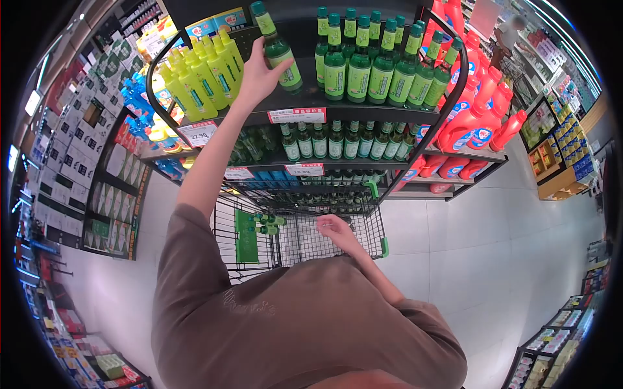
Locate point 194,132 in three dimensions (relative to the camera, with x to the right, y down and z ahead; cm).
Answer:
(-35.9, -18.0, 50.6)

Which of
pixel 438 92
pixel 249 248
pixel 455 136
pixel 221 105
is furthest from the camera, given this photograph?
pixel 249 248

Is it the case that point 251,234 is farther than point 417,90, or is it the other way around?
point 251,234

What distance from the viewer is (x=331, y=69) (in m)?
0.377

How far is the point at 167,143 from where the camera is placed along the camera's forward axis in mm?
789

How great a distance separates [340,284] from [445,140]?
75.1cm

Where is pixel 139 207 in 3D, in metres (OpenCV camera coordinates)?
(-1.945, 0.167, 1.601)

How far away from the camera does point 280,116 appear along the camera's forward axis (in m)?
0.468

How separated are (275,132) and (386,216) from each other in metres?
1.215

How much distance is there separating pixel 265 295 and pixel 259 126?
1.687ft

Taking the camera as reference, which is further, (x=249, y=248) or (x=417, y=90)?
(x=249, y=248)

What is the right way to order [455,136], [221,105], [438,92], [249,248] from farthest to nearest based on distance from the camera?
[249,248] > [455,136] > [221,105] > [438,92]

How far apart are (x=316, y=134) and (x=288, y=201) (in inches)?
23.91

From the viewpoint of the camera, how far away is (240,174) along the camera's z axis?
2.585 ft

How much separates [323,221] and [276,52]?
1.432ft

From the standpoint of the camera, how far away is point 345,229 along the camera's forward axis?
19.74 inches

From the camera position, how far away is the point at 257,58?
285mm

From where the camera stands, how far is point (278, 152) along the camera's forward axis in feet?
2.474

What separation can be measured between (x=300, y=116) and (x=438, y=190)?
132.0 centimetres

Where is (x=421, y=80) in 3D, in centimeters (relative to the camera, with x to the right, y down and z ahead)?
(24.8, -25.6, 35.5)

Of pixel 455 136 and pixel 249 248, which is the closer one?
pixel 455 136

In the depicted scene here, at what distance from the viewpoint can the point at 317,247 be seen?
1094 millimetres

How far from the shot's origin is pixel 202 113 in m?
0.469
